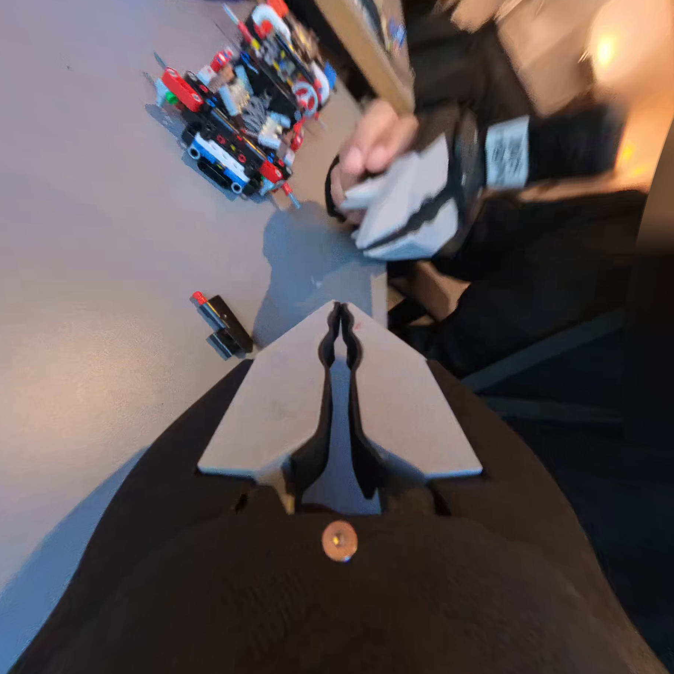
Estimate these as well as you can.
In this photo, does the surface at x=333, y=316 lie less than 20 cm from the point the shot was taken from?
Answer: yes
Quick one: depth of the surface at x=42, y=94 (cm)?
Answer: about 15.0 cm
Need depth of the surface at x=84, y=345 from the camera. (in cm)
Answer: about 13.0 cm
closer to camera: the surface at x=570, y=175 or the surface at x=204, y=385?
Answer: the surface at x=204, y=385
